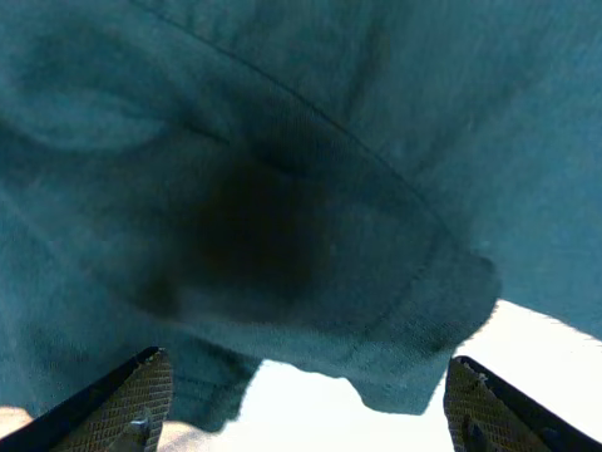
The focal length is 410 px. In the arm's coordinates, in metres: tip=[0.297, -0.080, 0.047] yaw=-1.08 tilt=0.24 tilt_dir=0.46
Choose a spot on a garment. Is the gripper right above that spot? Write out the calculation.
Garment: pixel (236, 181)
Going straight down, the gripper lands at: (307, 305)
Offset right in the image ≈ -0.024 m
Offset up in the image ≈ 0.039 m
Image right, in the arm's axes = (cos(yaw), sin(yaw)) = (cos(-1.08), sin(-1.08)) = (0.471, -0.882)
Image up, in the arm's axes = (-sin(yaw), cos(yaw)) = (0.882, 0.471)
Move = offset right × image right + offset up × image up = -0.024 × (0.471, -0.882) + 0.039 × (0.882, 0.471) = (0.023, 0.040) m
Goal = tip + move = (0.297, -0.080) + (0.023, 0.040) = (0.320, -0.040) m
Distance to move = √(0.023² + 0.040²) = 0.046 m
Lined up (within 0.02 m)? 0.046 ≥ 0.02, so no
